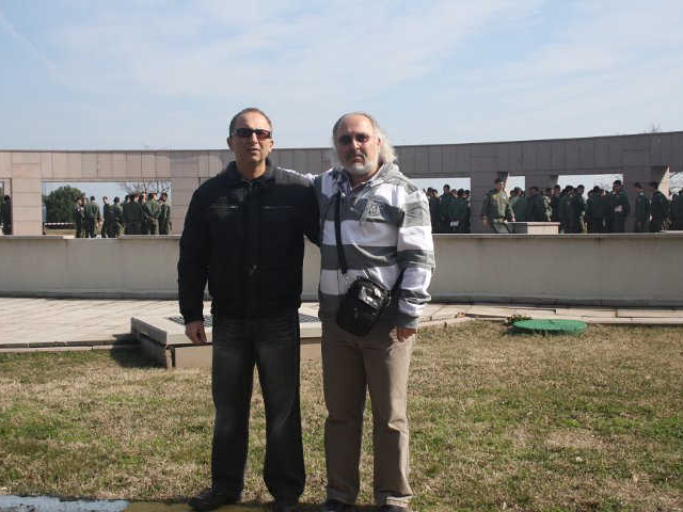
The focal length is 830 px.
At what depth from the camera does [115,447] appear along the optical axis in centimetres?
492

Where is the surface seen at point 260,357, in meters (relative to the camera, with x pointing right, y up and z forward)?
(-0.38, -0.48, 3.90)

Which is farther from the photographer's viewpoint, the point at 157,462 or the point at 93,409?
the point at 93,409

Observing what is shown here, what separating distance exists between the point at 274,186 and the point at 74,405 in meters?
2.98

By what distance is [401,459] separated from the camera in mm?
3741

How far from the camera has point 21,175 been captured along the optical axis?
2738 cm

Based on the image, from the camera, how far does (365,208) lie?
3.66 m

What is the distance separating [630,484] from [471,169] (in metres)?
22.1

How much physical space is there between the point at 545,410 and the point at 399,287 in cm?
244

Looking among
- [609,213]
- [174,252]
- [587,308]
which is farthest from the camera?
[609,213]

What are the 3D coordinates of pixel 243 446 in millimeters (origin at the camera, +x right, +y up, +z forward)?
(-471, -919, 4022)

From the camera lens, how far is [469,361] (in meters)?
7.51

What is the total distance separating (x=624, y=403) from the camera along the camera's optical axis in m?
5.76

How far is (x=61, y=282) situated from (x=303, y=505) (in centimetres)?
1033

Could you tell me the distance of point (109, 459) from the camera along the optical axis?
4694 mm

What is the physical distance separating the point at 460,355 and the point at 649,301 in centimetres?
433

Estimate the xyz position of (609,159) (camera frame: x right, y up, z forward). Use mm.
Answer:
(7846, 2824, 24319)

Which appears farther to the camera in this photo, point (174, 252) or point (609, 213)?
point (609, 213)

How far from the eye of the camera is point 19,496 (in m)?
4.04

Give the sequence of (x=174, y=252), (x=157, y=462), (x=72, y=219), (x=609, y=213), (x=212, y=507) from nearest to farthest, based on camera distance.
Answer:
(x=212, y=507) < (x=157, y=462) < (x=174, y=252) < (x=609, y=213) < (x=72, y=219)

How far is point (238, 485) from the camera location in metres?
4.01

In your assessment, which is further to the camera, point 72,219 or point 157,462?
point 72,219

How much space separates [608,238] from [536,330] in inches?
113
